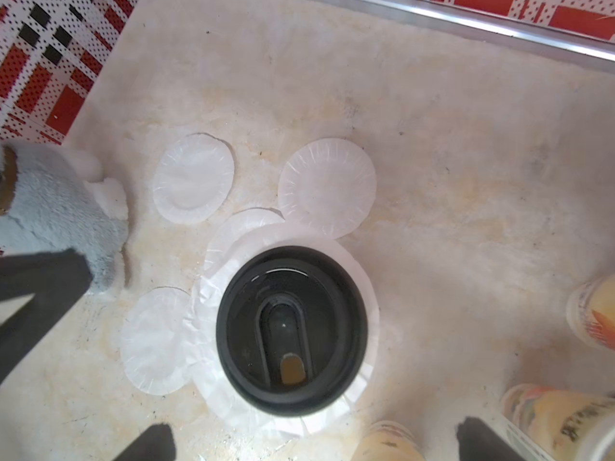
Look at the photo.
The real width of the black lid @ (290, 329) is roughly 8.3 cm.
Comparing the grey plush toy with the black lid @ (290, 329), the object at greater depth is the grey plush toy.
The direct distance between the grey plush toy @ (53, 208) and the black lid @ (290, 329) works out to 33.1 cm.
